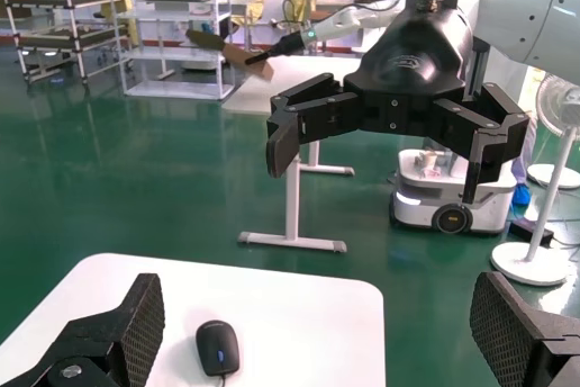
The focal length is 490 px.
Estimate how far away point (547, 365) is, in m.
0.115
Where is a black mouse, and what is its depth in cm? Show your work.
Location: (217, 347)
Opposite edges: (212, 321), (223, 375)
Size in pixels = sqrt((223 - 212)^2 + (375 - 321)^2) = 55 px
True size: about 7.4 cm
Depth = focal length * true size / size in pixels = 490 * 7.4 / 55 = 65.9 cm
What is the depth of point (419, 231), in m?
1.987
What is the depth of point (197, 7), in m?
3.872
